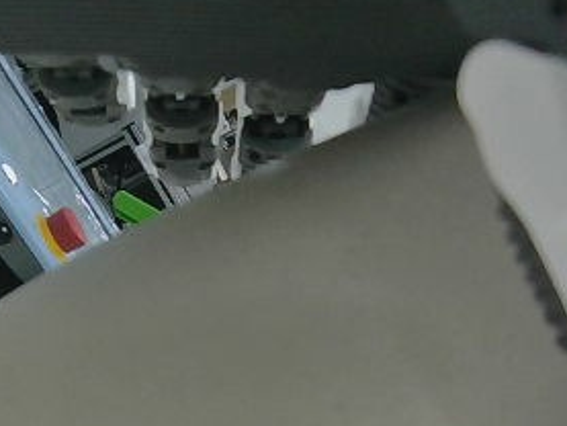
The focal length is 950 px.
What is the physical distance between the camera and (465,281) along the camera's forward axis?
0.368ft

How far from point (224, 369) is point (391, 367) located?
0.83 inches

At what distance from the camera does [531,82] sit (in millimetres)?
79

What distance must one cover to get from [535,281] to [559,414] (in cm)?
1.9

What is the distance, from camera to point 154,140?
16.0 centimetres

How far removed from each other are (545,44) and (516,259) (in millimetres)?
33

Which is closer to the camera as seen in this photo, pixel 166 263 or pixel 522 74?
pixel 522 74

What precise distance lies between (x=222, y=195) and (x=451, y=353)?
0.039 metres

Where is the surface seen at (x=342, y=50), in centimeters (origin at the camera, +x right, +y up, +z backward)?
(0.5, 1.5, -9.1)

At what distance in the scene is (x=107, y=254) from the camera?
13.6cm

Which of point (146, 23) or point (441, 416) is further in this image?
point (441, 416)

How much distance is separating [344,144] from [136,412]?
45 millimetres

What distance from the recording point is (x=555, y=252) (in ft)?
0.278

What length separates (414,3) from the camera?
0.283 ft

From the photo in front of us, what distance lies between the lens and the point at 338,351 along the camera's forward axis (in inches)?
4.51

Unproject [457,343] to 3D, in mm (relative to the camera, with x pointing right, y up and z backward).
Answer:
(20, -15, -112)

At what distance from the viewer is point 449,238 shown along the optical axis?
113 millimetres

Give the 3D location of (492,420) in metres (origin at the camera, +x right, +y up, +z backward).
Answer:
(0.024, -0.024, -0.112)

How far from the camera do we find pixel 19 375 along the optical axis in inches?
5.12

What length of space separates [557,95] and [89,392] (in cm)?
7.4
